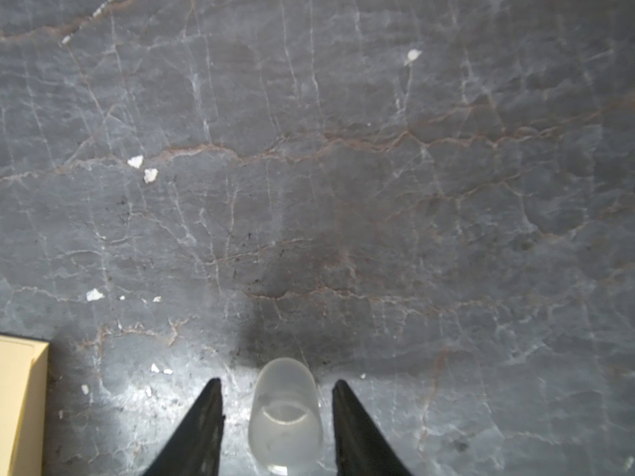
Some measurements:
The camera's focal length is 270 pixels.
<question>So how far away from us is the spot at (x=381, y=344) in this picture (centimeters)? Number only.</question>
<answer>11.3</answer>
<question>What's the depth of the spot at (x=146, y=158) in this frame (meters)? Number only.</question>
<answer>0.096</answer>
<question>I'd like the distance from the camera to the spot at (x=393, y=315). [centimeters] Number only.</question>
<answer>11.3</answer>
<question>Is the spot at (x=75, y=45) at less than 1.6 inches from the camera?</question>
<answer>Nope</answer>
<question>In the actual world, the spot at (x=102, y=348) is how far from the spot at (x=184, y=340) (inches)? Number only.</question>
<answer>1.4</answer>
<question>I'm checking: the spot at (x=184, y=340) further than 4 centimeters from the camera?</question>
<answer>Yep</answer>
